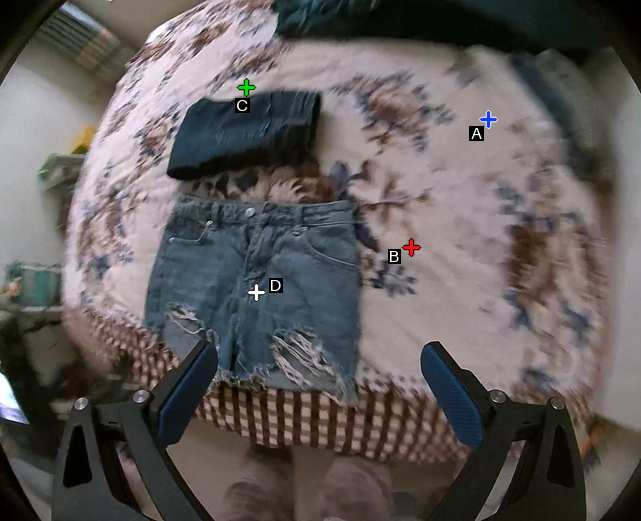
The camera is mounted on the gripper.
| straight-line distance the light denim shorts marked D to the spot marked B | 23.3 centimeters. |
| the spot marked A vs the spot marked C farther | The spot marked C. |
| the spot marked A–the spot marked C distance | 49.9 centimeters. |
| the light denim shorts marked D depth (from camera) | 36.2 centimeters. |
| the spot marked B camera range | 32.5 centimeters. |
